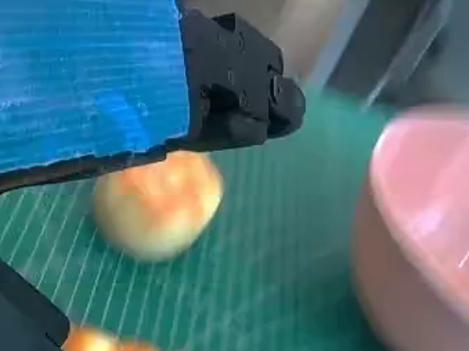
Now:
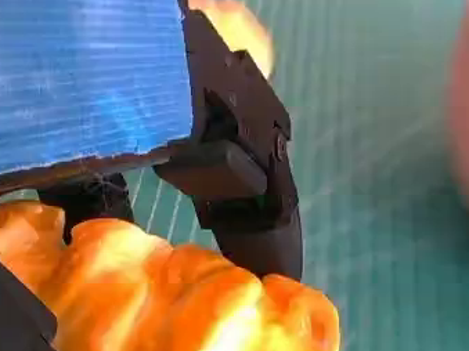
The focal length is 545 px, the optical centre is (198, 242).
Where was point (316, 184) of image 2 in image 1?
[252, 291]
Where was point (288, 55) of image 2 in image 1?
[230, 185]
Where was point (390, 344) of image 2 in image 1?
out of view
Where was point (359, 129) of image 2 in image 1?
[284, 249]
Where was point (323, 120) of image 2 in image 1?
[256, 240]
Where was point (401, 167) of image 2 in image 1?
[316, 282]
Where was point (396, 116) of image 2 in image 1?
[312, 240]
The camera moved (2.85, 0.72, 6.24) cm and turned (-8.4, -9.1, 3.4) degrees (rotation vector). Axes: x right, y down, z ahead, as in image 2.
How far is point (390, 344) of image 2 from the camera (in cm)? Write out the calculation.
Same point in image 1: out of view, so can't triangulate
Estimated depth ≈ 22.1 cm
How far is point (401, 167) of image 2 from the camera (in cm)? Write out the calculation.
Same point in image 1: (316, 282)
Lens distortion: small
Corrected for the turn = (316, 282) rotated by (8.4, 9.1, -3.4) degrees = (411, 192)
Disparity in y = 192 - 167 = 25 px
Pixels from centre = 192 - 242 = -50 px
Depth = (focal length · move down - pixels from centre · move ahead) / disparity = (545 · 0.72 - (-50) · 6.24) / 25 = (392.4 - (-312)) / 25 = 704.4 / 25 = 28.2 cm
